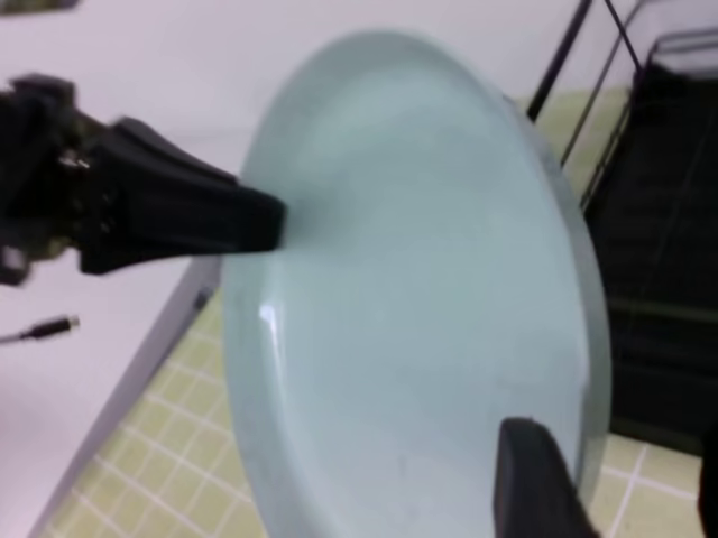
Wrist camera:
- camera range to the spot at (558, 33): 22 in
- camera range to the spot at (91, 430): 27 in
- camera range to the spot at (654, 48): 21 in
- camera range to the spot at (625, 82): 21 in
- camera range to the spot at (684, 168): 18 in
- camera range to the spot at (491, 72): 24 in
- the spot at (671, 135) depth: 19 in
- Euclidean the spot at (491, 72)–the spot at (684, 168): 8 in
